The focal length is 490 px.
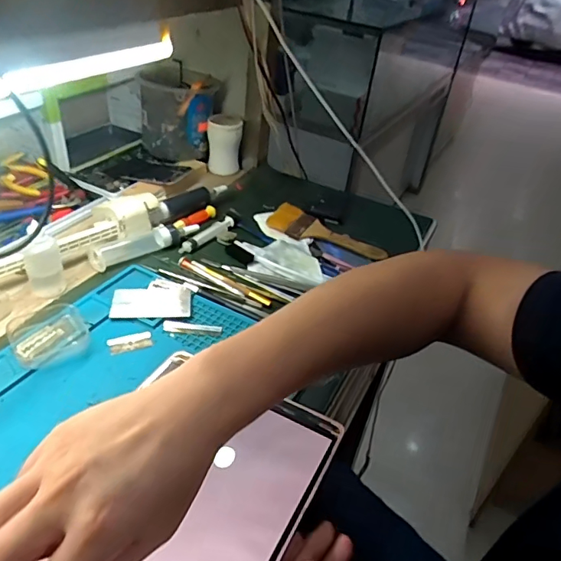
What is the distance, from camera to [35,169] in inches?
26.51

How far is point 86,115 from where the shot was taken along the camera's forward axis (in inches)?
34.03

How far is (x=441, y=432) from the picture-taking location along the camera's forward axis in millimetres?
1130

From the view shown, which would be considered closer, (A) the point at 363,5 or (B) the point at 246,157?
(B) the point at 246,157

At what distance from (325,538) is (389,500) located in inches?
35.95

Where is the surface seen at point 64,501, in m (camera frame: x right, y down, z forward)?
(-0.103, 0.105, 0.236)

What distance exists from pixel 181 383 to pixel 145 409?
0.080 feet

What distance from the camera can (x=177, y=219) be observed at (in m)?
0.650

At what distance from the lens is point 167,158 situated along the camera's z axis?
78.3 centimetres

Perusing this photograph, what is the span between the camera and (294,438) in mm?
399

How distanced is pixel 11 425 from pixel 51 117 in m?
0.443

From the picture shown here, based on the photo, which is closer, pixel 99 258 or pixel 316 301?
pixel 316 301

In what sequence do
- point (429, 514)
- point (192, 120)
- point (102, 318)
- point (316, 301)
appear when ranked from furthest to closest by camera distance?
point (429, 514)
point (192, 120)
point (102, 318)
point (316, 301)

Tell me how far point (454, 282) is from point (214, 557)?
0.832 feet

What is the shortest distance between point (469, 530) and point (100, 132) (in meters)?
1.183

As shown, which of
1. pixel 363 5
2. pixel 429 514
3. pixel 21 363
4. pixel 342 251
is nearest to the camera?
pixel 21 363

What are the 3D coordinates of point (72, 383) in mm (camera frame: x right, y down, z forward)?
(-181, 89, 430)

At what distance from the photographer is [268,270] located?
58.5 cm

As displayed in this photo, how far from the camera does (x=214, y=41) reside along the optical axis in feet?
2.485

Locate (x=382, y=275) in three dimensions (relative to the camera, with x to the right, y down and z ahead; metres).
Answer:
(0.076, -0.004, 0.368)

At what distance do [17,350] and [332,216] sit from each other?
1.393ft

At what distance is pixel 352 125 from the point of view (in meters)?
1.341

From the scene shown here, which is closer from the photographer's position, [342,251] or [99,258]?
[99,258]
